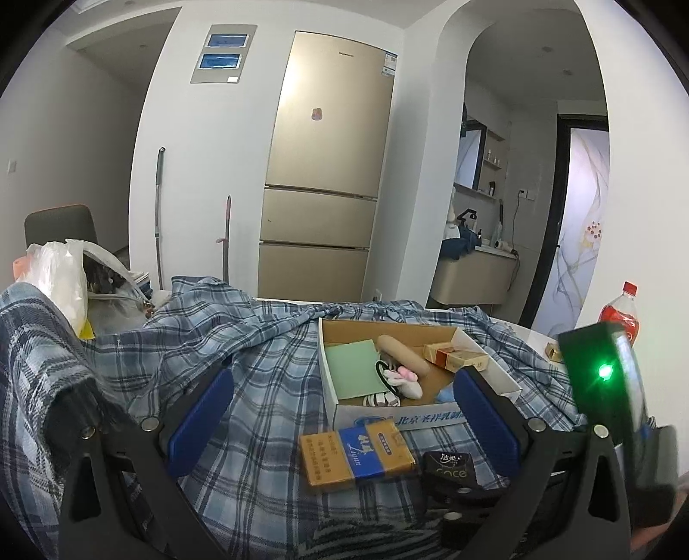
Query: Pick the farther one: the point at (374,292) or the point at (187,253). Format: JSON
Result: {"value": "point at (374,292)"}
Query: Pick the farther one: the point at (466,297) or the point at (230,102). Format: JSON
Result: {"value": "point at (466,297)"}
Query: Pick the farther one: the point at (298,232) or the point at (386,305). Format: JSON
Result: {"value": "point at (298,232)"}
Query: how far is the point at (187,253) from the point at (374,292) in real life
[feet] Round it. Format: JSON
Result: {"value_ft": 4}
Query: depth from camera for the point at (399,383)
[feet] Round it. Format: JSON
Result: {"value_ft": 1}
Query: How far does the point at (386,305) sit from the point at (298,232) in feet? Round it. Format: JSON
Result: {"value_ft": 2}
